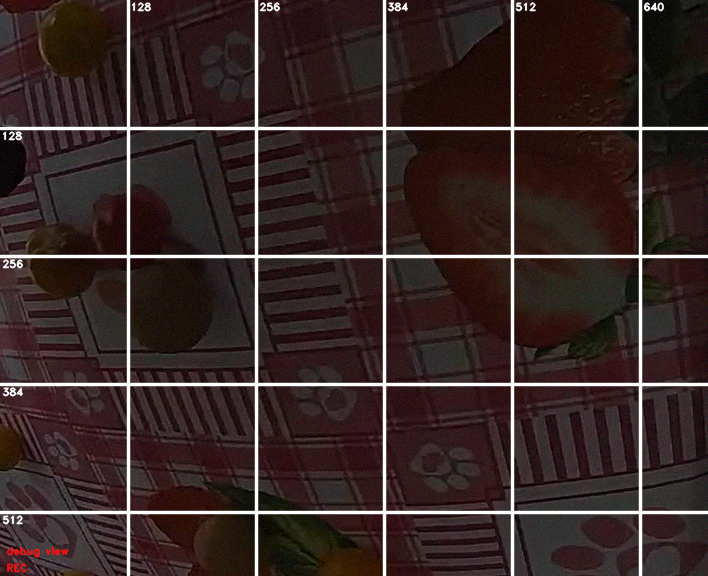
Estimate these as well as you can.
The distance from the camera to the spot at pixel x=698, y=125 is 12.3 cm.
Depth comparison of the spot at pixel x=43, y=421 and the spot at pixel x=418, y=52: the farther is the spot at pixel x=43, y=421.
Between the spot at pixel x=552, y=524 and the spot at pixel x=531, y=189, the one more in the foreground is the spot at pixel x=531, y=189.
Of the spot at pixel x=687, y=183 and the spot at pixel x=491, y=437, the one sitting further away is the spot at pixel x=491, y=437.
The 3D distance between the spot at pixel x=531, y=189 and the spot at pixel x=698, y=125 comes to 4.2 cm.
